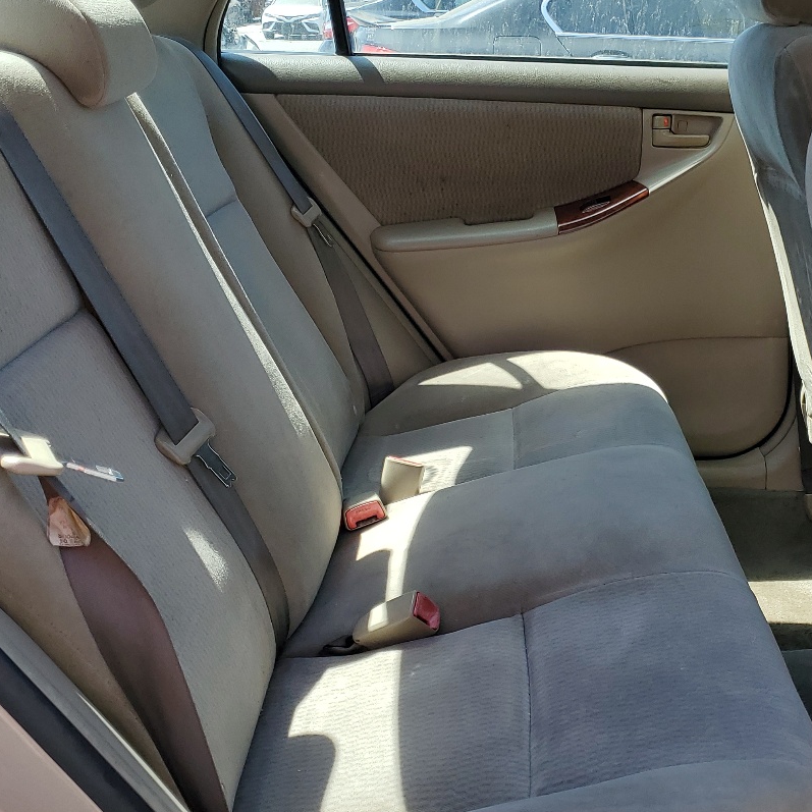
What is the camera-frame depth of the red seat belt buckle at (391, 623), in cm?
138.6
